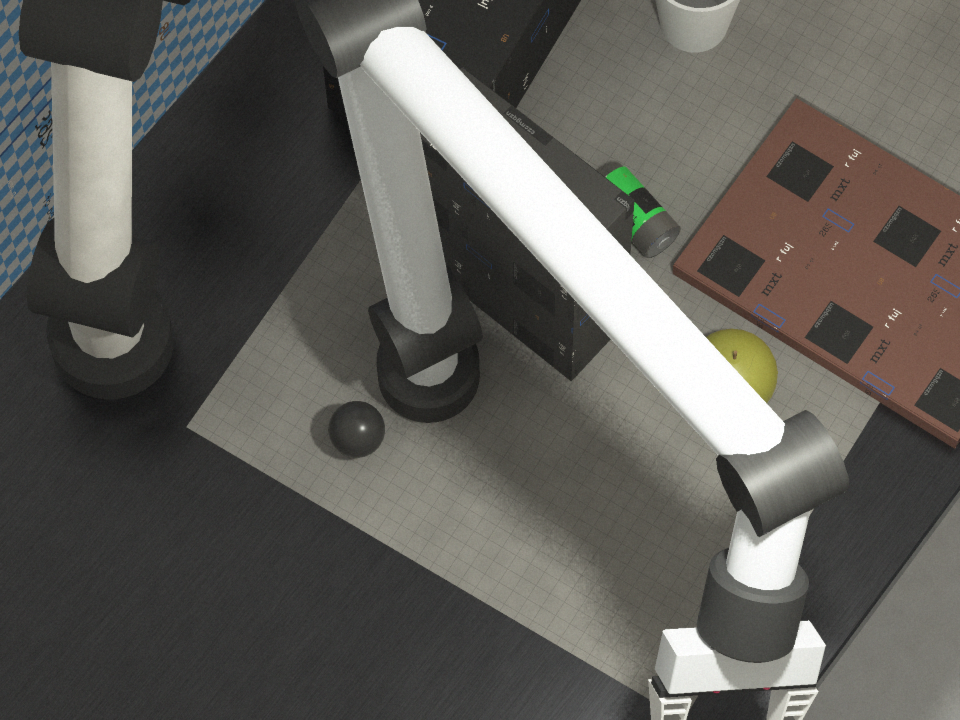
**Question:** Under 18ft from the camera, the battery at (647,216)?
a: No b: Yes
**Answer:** b

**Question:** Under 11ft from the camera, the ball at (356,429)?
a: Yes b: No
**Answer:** a

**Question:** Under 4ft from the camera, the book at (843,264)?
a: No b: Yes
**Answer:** a

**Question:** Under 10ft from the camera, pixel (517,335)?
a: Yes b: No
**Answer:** a

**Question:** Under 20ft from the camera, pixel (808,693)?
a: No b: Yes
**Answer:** b

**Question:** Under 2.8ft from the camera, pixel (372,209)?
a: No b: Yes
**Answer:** a

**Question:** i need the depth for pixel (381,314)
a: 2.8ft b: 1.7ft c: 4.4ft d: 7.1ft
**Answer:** d

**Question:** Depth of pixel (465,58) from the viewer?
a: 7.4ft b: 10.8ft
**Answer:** a

